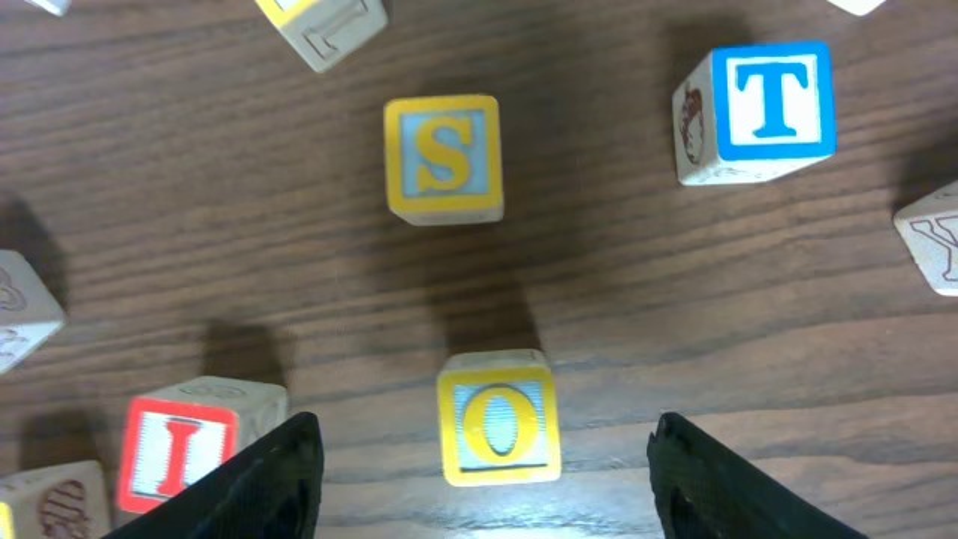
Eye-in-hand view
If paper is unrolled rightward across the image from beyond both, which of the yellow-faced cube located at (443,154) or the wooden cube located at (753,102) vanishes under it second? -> The wooden cube.
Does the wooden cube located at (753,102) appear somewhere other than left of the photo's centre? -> Yes.
